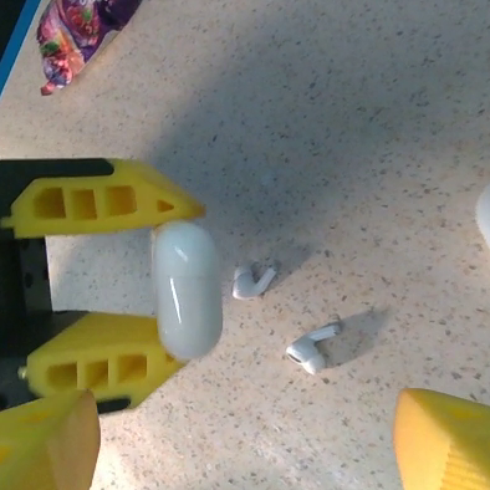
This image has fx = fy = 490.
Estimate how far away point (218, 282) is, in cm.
15.6
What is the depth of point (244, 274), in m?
0.32
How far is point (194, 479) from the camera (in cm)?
31.7
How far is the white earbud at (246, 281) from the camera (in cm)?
30.8
